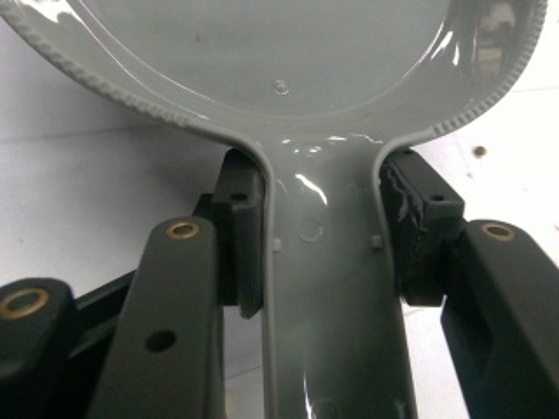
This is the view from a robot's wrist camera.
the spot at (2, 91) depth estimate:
13.5 centimeters
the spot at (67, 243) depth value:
12.4 centimeters
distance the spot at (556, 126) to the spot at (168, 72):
20.8 centimeters
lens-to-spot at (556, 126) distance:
20.5 centimeters
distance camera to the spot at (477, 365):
6.9 centimeters
